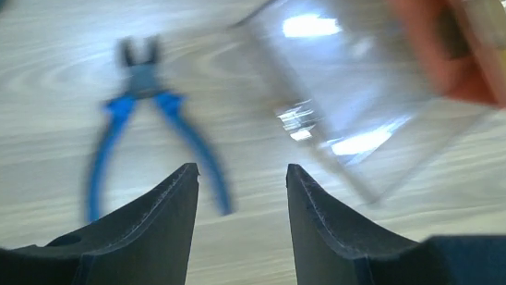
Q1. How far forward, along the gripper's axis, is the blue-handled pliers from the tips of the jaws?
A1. 116 mm.

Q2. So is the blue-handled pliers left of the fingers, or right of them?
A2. Left.

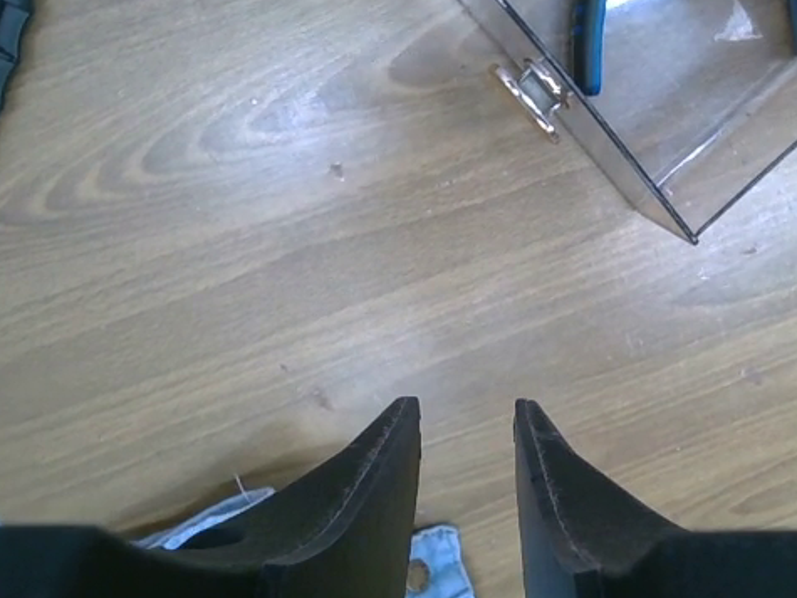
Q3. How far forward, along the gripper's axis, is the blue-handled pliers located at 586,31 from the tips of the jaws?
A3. 183 mm.

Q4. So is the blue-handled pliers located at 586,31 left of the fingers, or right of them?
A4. Right.

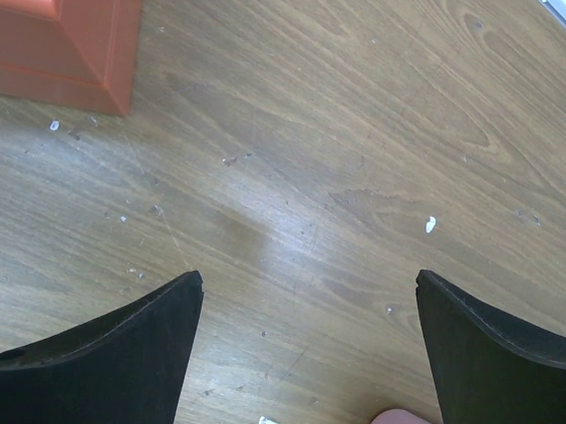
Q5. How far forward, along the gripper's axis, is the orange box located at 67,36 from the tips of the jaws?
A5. 39 mm.

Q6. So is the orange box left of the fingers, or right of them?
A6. Left.

